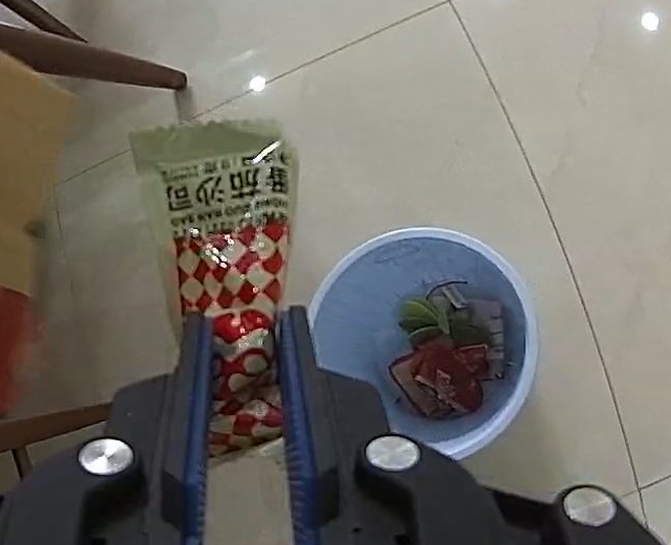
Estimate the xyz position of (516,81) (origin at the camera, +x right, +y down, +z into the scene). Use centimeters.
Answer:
(28.1, -27.8, 91.9)

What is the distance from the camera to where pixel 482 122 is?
3.038ft

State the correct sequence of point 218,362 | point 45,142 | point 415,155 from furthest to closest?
1. point 415,155
2. point 45,142
3. point 218,362

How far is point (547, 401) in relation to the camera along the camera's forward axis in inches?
33.59

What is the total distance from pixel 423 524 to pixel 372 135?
3.051ft

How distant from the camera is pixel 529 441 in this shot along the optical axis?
2.796ft

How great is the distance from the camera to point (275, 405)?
12.6cm

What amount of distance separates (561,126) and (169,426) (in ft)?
2.975

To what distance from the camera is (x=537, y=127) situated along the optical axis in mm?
902

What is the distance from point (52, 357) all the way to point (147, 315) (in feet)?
0.713

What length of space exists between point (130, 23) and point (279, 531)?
95.6 cm

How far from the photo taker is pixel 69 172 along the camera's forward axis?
112.3cm

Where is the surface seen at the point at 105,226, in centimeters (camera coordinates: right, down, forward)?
(-40.4, -7.6, 108.3)

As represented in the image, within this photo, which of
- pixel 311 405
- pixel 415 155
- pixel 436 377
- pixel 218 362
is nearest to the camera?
pixel 311 405

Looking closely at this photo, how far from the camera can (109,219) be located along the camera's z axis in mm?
1082

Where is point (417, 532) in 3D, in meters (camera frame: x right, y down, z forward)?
(0.011, 0.031, 0.073)

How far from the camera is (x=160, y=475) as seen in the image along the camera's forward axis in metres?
0.083

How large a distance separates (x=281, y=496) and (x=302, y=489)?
2.994 feet

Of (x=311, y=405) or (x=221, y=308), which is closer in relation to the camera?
(x=311, y=405)

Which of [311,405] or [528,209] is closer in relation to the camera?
[311,405]

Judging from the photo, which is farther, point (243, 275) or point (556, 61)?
point (556, 61)

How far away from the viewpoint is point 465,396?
845 millimetres

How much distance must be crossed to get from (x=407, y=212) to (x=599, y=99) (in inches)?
13.30
